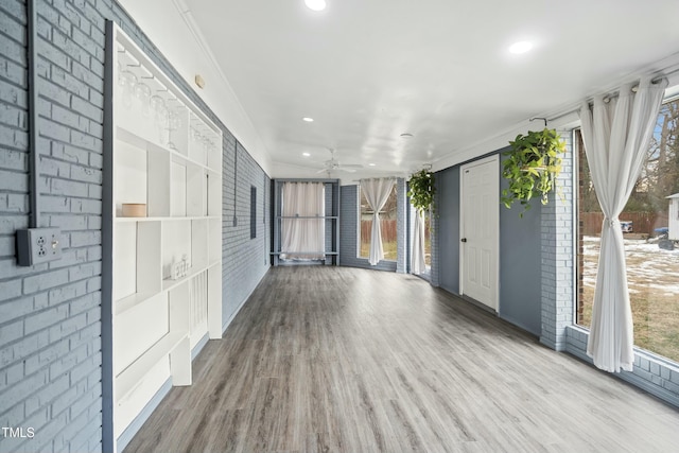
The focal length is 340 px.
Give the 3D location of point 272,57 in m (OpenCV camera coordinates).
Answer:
(-0.55, -1.39, 2.76)

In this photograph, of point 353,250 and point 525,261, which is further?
point 353,250

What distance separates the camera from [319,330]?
12.5ft

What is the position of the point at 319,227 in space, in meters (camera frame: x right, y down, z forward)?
(-0.52, 0.03, 8.91)

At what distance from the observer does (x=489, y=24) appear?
2.07 metres

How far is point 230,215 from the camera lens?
387 centimetres

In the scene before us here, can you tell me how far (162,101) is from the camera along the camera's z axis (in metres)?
2.00

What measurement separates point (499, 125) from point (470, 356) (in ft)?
8.99

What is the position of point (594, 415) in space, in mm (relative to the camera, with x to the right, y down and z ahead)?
(1678, 1242, 2209)

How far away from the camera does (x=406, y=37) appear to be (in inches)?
89.8

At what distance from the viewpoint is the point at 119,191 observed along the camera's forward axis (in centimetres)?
181

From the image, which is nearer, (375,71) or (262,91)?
(375,71)

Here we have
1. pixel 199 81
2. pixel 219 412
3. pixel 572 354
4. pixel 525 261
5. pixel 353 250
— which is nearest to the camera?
pixel 219 412

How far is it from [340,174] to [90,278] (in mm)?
7629

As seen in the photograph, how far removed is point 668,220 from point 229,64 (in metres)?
3.75

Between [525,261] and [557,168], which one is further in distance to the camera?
[525,261]

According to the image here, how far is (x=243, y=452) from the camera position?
183cm

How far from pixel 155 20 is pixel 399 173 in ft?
20.9

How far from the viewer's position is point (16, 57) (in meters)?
1.03

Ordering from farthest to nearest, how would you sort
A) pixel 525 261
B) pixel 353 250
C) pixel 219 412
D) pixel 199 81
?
pixel 353 250
pixel 525 261
pixel 199 81
pixel 219 412

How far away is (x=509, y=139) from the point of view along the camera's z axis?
422 centimetres

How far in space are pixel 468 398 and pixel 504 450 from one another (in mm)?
535

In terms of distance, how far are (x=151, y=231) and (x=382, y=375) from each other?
2026 mm
